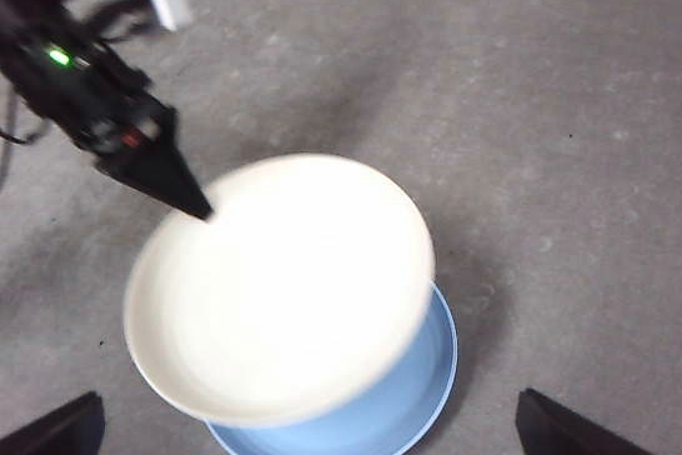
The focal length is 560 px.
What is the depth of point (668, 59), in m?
0.54
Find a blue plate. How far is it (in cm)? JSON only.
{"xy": [401, 411], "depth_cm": 40.4}
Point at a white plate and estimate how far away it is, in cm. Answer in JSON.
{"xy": [281, 289], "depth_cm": 37.9}
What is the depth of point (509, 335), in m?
0.42
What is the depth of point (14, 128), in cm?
70.4
